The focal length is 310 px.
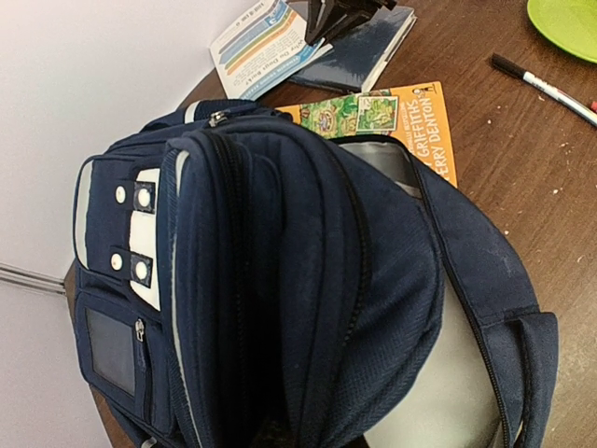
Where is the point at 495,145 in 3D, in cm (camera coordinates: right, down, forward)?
(17.2, -8.1, 24.3)

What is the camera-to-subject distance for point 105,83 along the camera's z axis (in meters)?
0.401

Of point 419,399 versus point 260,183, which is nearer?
point 260,183

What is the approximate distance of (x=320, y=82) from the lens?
336 millimetres

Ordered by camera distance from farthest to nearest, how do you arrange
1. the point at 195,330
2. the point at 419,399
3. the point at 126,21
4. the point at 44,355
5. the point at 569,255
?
the point at 44,355
the point at 126,21
the point at 569,255
the point at 419,399
the point at 195,330

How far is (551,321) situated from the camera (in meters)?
0.146

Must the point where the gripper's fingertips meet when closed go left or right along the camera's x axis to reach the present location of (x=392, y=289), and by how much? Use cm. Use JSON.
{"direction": "right", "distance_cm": 2.7}

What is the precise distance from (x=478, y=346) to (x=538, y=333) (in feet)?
0.129

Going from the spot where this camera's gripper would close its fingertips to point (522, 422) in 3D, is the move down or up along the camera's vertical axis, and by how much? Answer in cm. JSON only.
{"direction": "down", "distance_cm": 5.2}

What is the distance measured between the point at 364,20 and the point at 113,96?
1.340ft

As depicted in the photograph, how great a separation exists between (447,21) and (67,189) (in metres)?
0.664

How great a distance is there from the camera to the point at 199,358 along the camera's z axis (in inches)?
3.39

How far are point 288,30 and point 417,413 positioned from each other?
0.454 m

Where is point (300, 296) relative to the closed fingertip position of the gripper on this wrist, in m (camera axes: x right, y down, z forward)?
(-0.003, -0.034, 0.001)

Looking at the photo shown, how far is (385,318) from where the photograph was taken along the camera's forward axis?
95 mm

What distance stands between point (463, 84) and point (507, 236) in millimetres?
165

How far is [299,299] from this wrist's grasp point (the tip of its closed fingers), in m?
0.033

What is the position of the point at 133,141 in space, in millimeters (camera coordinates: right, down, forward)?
(-166, -89, 263)

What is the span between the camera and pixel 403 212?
11.0 centimetres

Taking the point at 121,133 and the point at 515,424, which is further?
the point at 121,133

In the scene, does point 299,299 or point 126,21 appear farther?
point 126,21

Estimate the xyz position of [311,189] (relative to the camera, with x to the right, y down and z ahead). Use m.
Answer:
(0.002, -0.015, 0.105)

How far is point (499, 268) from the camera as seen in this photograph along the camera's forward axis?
0.571 feet

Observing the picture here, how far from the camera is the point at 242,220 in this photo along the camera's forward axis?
4.03 inches

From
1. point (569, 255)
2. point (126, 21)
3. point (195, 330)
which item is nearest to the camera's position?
point (195, 330)

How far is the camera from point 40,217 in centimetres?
45.5

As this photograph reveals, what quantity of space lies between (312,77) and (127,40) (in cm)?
31.6
